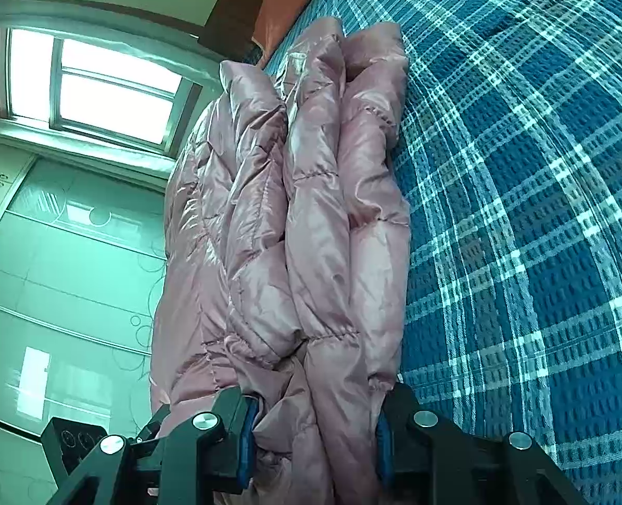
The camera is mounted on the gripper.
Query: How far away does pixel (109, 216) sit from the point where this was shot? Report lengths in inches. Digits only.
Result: 82.5
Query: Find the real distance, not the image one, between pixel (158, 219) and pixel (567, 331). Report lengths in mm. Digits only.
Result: 2585
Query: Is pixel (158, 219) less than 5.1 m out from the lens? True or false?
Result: True.
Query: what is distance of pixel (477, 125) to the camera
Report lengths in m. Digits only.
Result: 0.139
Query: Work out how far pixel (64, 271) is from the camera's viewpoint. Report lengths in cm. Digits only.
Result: 173.9
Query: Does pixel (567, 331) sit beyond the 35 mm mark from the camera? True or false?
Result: True.
